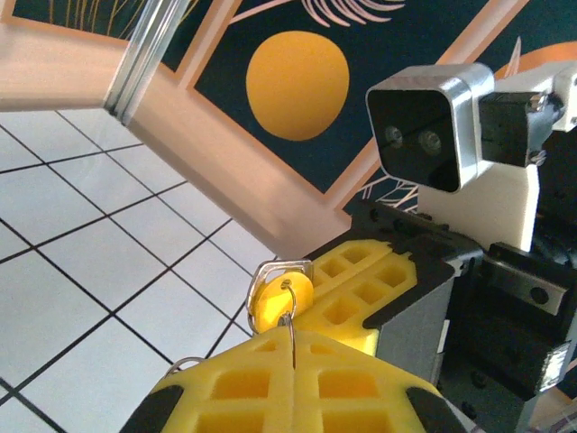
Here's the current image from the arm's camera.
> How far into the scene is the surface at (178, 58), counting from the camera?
637 mm
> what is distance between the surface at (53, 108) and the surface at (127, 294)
362 mm
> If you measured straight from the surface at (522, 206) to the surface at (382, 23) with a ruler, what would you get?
506 mm
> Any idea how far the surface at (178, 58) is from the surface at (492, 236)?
637 mm
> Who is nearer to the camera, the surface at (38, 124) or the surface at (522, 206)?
the surface at (522, 206)
